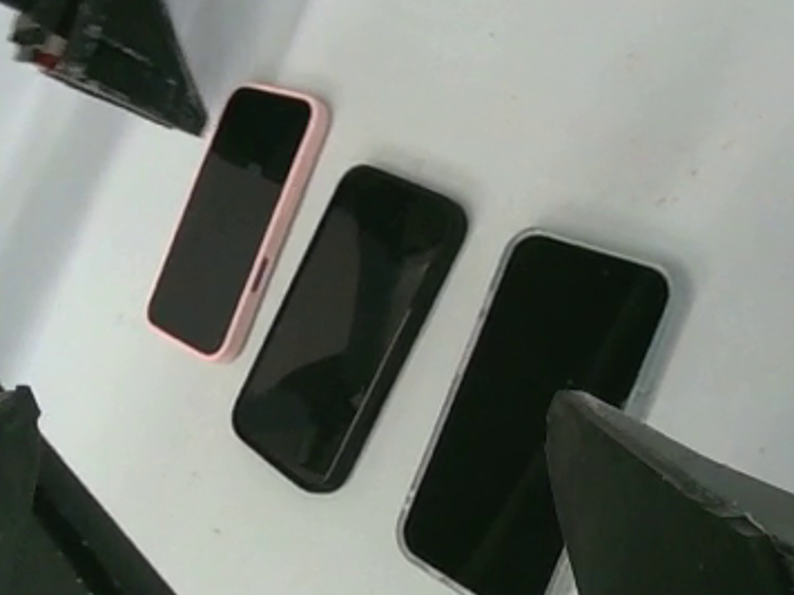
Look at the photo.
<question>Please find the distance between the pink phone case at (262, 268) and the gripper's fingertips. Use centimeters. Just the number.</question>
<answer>31.7</answer>
